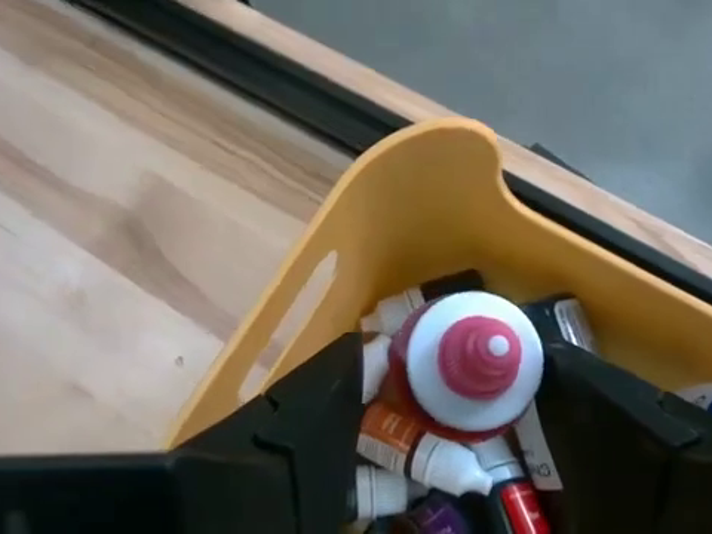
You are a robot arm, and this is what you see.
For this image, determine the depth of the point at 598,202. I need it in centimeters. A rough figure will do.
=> 19 cm
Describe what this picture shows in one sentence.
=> A black gripper reaches into a yellow bin of small bottles, with a white and pink-red bottle top between its jaws, on a wooden surface.
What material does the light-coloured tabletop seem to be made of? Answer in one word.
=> Wood
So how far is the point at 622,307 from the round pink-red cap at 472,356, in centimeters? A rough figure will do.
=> 9 cm
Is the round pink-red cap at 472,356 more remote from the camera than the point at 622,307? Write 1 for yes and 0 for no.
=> 0
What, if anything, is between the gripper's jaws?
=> A bottle with a round white and pink-red top is between the jaws.
